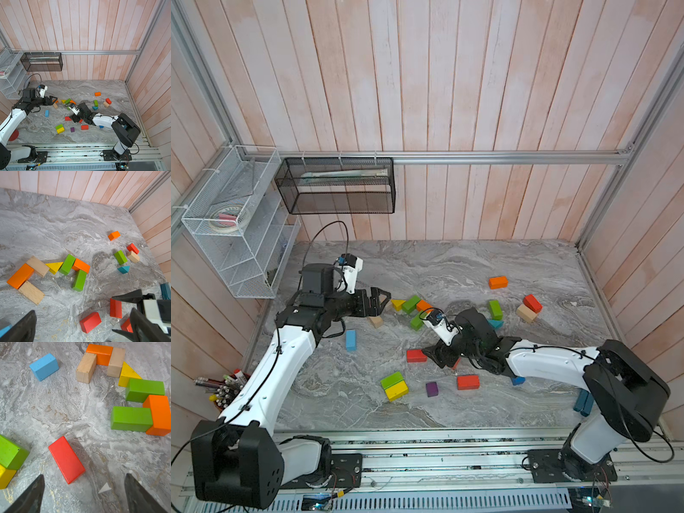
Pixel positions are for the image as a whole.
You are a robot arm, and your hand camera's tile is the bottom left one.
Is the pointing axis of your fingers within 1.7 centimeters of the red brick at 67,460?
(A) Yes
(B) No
(B) No
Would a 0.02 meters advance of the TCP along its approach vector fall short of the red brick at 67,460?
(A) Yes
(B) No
(A) Yes
